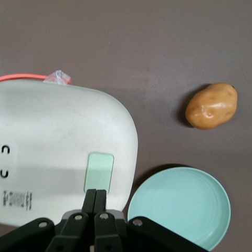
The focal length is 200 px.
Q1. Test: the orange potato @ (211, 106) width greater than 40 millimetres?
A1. yes

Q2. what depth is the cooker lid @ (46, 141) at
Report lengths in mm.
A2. That's 196 millimetres.

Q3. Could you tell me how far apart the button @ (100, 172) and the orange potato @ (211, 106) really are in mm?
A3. About 226 millimetres.

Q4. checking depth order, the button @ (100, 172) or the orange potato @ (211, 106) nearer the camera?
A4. Closer: the button

